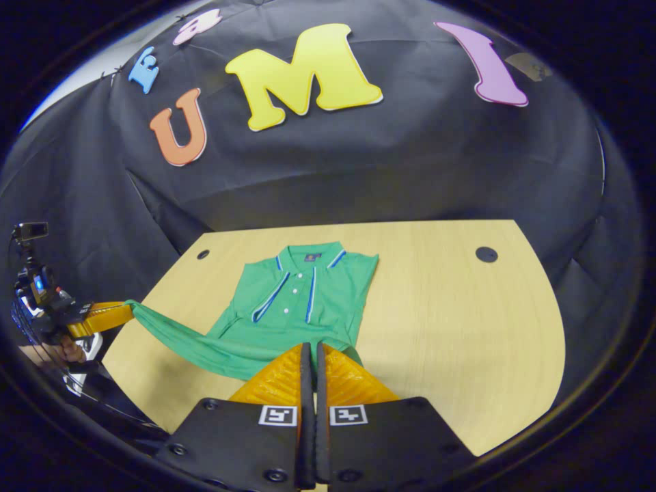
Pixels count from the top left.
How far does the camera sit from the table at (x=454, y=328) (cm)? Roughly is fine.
30 centimeters from the camera.

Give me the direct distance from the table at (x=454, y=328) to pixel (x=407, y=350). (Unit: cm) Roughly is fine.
About 9 centimeters.

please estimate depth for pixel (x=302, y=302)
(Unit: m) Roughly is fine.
Estimated at 0.42 meters.

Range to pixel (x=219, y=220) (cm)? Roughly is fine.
Close to 75 centimeters.

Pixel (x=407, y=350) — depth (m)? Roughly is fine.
Roughly 0.29 meters.

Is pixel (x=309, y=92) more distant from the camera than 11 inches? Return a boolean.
true

